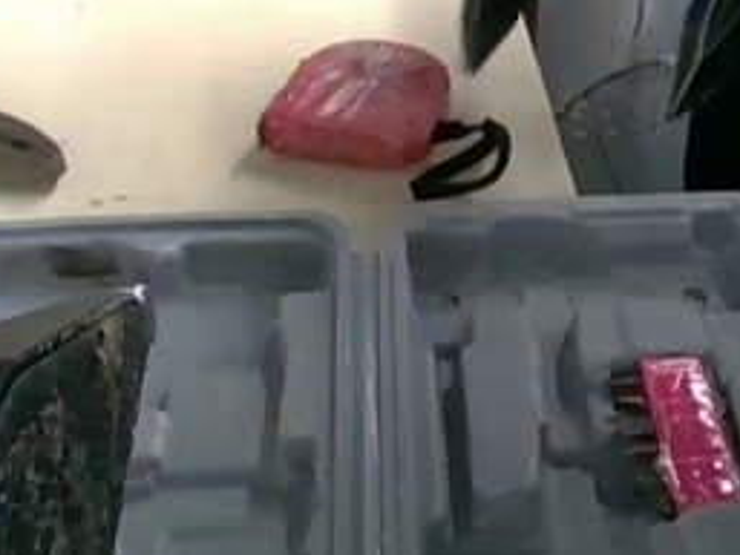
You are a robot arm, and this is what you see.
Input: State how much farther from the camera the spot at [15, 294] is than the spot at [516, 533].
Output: about 7.3 cm
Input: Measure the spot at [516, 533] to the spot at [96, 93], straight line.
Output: about 24.3 cm
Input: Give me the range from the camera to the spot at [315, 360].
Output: about 29.0 cm
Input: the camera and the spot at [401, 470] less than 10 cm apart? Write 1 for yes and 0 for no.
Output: 0
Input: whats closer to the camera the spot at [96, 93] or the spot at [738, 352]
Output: the spot at [738, 352]
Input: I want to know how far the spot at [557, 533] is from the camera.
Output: about 25.4 cm
